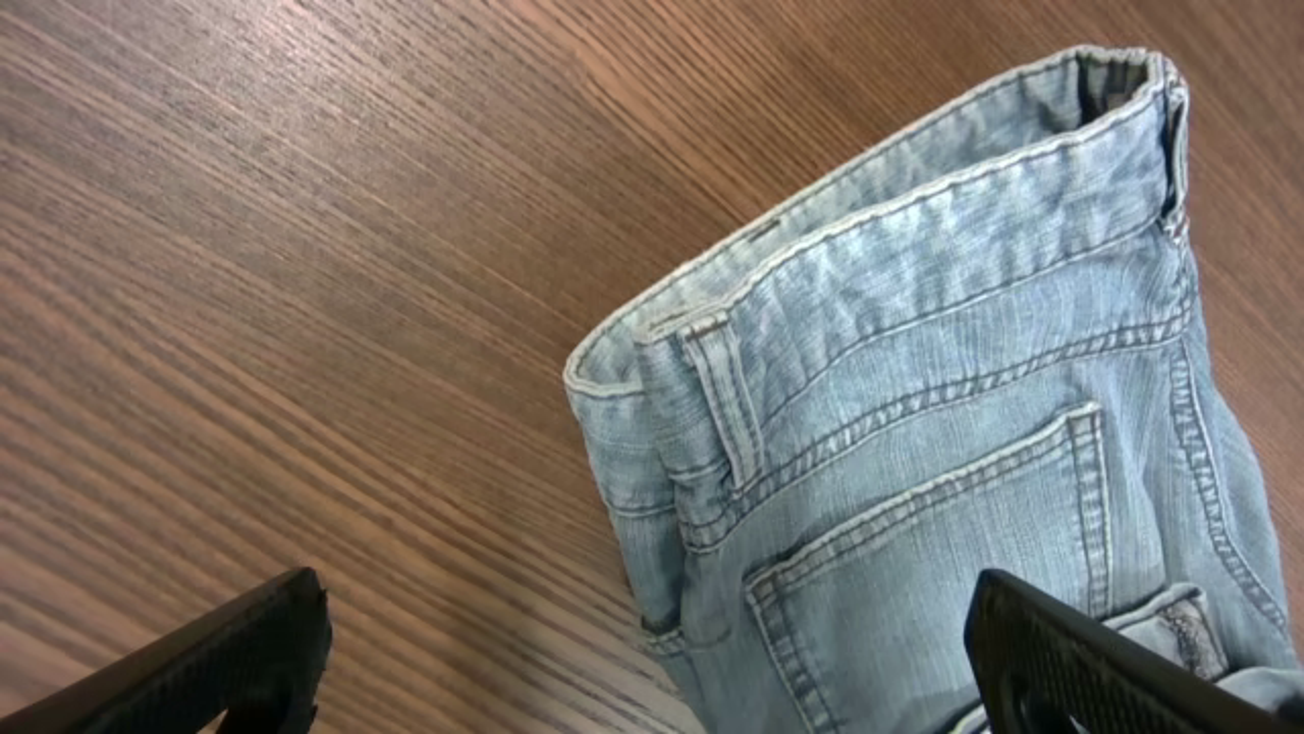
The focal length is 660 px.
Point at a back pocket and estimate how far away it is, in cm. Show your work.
Pixel: (862, 602)
Endpoints: (783, 679), (1107, 516)
Span in the image = sqrt((1107 - 783)^2 + (679 - 516)^2) = 363 px
Actual span ≈ 13.2 cm
Depth = focal length * actual span / span in the image = 660 * 13.2 / 363 = 24.0 cm
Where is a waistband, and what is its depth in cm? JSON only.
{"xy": [934, 221], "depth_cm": 19.1}
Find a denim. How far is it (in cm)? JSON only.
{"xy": [899, 404], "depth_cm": 21.4}
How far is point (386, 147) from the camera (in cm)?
18.4
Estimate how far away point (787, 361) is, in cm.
19.5
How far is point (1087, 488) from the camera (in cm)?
23.3
